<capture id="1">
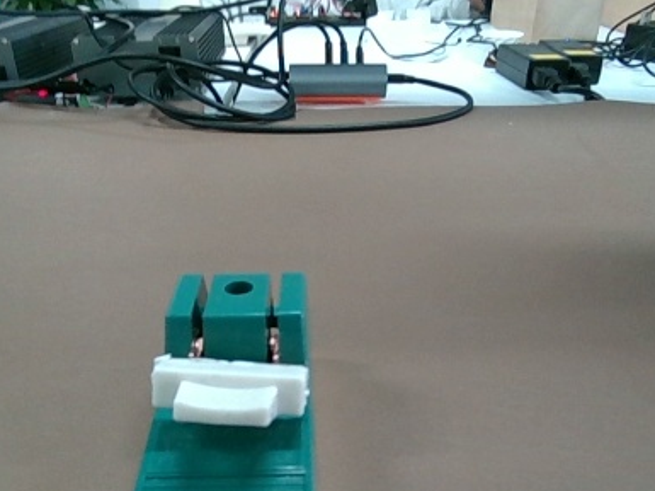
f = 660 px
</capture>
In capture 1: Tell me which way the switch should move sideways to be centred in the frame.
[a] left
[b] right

[b]

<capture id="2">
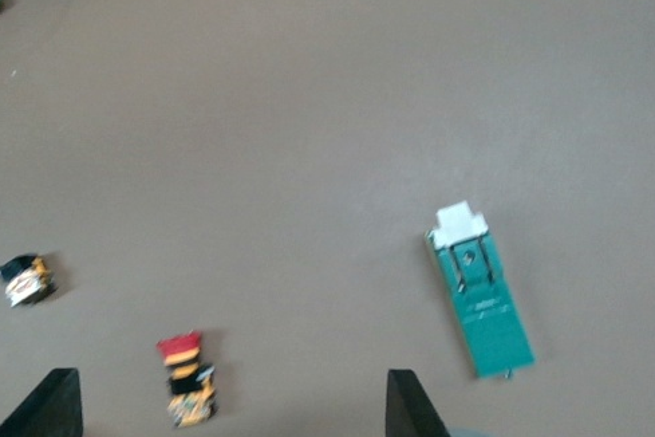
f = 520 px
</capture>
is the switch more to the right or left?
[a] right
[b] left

[a]

